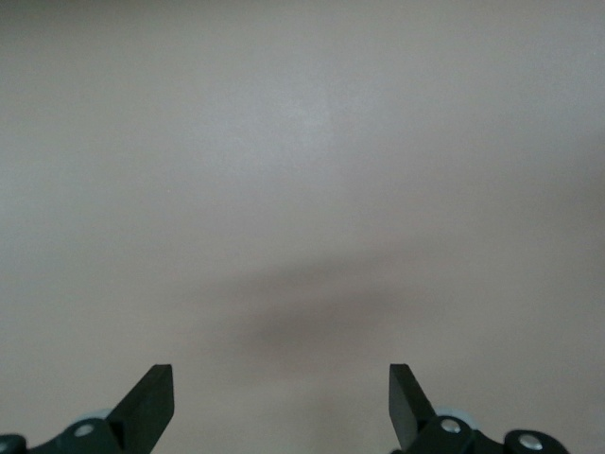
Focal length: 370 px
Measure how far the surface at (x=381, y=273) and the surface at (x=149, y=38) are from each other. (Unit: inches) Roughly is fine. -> approx 20 in
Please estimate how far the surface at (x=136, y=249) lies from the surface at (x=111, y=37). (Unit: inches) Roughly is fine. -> It comes to 13 in.
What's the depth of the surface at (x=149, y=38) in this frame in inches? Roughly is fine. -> The camera is 21 in from the surface at (x=149, y=38).
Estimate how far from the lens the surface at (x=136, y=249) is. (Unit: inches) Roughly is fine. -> About 23 in.
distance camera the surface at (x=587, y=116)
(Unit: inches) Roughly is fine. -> 22 in from the camera.
